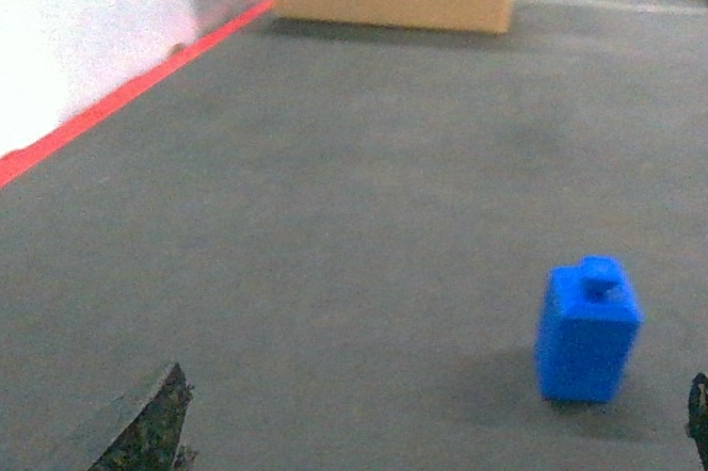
[request] What gripper opening do I need for the large blue crate, in m?
[reply] 0.054
[request] Checking: how far is the large blue crate from my camera right now, in m?
[reply] 0.320
